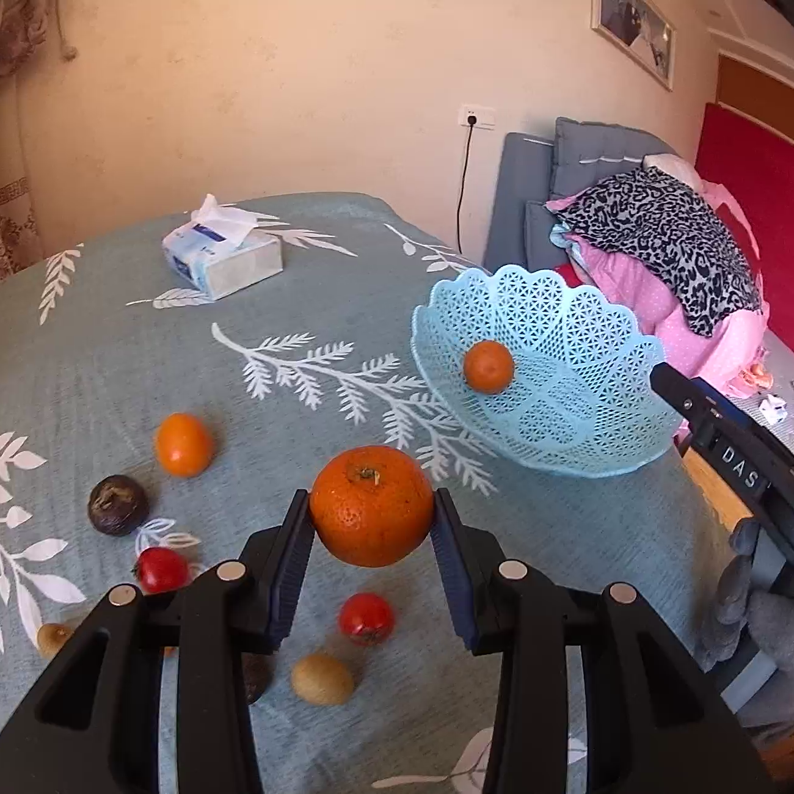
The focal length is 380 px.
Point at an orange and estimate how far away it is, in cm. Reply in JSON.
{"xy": [370, 502], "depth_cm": 10.3}
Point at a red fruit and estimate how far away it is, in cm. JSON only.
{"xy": [367, 619], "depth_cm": 15.3}
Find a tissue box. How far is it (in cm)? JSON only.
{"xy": [221, 271], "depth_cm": 33.6}
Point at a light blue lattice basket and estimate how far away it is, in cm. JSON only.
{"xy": [581, 409], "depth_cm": 27.4}
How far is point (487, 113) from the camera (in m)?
1.094
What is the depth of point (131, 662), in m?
0.045
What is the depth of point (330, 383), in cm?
28.4
